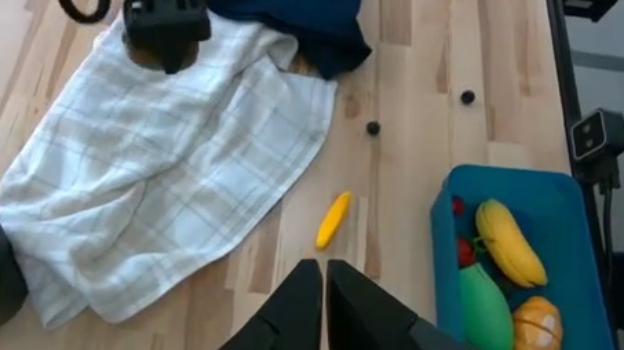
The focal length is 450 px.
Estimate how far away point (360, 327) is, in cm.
7.4
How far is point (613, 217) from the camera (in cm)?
146.6
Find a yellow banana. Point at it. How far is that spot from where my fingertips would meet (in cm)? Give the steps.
Where the fingertips would meet: at (330, 283), depth ≈ 11.0 cm
Yellow banana: at (511, 251), depth ≈ 42.0 cm
Ahead = object depth − fingertip depth = 42.0 − 11.0 = 31.0 cm
Right of the fingertips ≈ 20.0 cm
Down from the fingertips ≈ 2.5 cm
Total distance = √(ahead² + right² + down²) = √(31.0² + 20.0² + 2.5²) = 37.0 cm
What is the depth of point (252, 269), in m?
0.433
